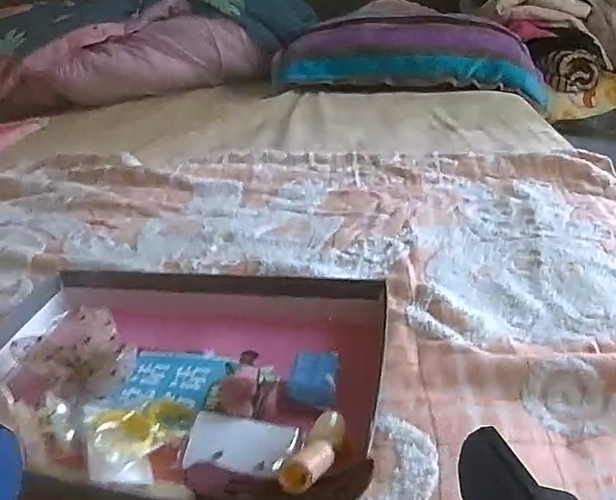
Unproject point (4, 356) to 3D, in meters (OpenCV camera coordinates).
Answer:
(-0.248, 0.086, 0.408)

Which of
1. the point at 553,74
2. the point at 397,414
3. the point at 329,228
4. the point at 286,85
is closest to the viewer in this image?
the point at 397,414

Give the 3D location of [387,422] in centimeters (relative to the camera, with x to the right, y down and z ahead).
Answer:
(5.2, 10.9, 34.5)

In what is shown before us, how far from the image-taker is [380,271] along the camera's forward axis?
526 mm

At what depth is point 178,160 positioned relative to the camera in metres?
0.87

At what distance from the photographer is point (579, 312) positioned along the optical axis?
439 mm

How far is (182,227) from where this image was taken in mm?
642

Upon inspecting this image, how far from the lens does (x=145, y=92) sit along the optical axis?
1379 mm

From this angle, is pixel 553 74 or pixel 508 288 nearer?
pixel 508 288

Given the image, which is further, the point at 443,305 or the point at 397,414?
the point at 443,305

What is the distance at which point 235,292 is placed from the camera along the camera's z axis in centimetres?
46.4

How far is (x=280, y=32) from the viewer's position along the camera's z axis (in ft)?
4.52

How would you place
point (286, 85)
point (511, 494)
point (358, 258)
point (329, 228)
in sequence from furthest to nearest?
1. point (286, 85)
2. point (329, 228)
3. point (358, 258)
4. point (511, 494)

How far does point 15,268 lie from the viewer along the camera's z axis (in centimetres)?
57.2

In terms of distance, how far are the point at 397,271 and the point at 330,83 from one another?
833 millimetres

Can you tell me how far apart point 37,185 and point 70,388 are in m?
0.54

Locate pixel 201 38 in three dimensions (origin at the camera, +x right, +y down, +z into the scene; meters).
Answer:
(-0.261, -0.545, 1.353)

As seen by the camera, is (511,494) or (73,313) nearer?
(511,494)

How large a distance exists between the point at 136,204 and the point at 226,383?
1.356 feet

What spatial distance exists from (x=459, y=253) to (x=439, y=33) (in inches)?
33.26

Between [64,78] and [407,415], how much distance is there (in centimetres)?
131.7

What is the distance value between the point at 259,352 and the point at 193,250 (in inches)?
7.96

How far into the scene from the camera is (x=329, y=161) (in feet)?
2.64
